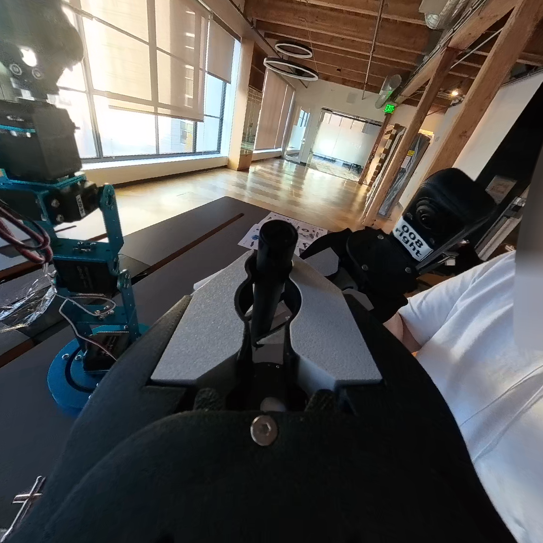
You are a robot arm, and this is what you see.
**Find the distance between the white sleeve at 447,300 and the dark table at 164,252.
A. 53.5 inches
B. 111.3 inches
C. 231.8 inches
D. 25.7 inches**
D

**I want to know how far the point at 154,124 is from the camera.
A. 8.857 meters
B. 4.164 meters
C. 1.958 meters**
B

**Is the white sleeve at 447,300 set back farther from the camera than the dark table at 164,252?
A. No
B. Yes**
A

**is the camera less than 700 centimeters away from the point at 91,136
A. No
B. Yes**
B

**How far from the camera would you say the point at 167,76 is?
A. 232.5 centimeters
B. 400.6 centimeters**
B

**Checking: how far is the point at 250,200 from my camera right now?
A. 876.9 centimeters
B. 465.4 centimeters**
B

